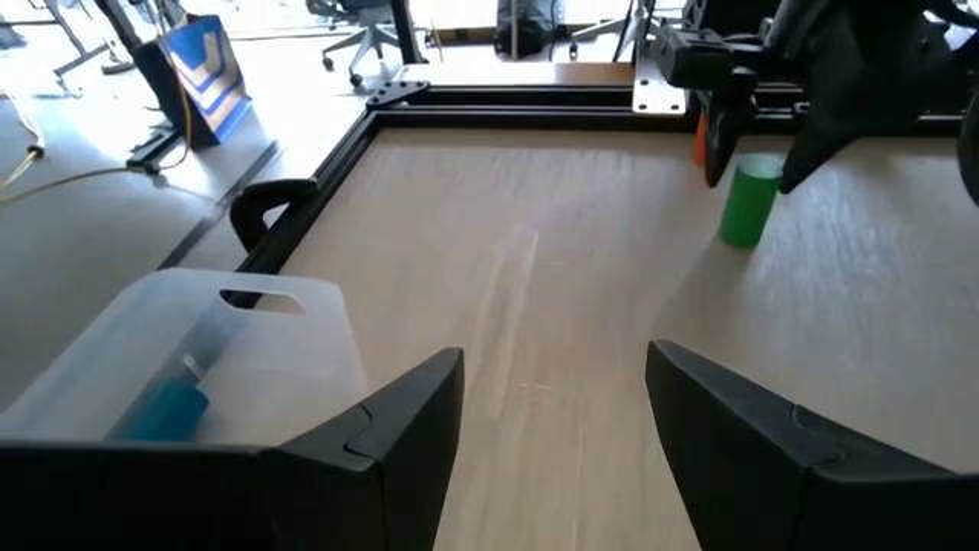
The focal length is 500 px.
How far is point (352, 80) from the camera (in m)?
2.781
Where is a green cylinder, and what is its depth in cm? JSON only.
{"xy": [756, 181], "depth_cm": 33.3}
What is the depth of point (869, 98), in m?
0.257
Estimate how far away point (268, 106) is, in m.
2.693
